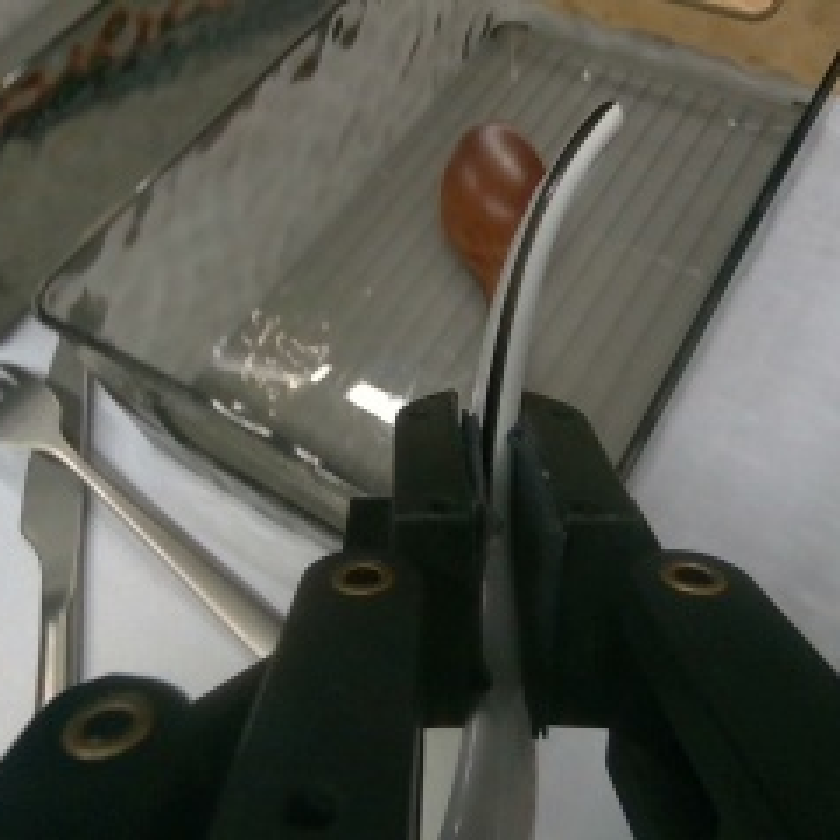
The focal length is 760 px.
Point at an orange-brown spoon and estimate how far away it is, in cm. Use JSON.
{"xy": [495, 169], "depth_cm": 27.4}
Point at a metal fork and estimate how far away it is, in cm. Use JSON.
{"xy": [8, 400], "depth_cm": 25.3}
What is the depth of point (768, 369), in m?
0.252
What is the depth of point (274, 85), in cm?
24.3
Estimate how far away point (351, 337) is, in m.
0.273
